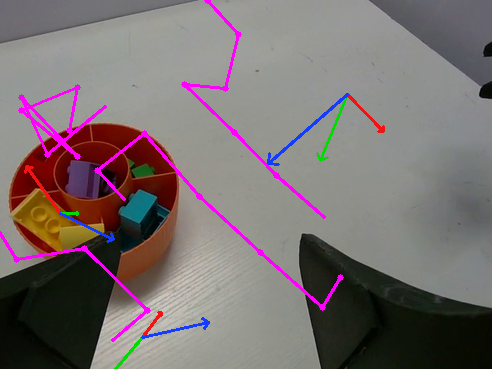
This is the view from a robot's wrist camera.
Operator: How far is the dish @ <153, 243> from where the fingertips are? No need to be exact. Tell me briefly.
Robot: The dish @ <153, 243> is 0.16 metres away.
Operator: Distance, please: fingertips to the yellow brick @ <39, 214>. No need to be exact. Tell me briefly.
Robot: Around 0.20 metres, I'd say.
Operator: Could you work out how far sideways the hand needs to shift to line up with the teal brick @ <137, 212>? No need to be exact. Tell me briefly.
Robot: Should be 0.07 metres to the left.
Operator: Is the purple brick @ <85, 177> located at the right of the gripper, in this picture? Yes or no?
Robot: no
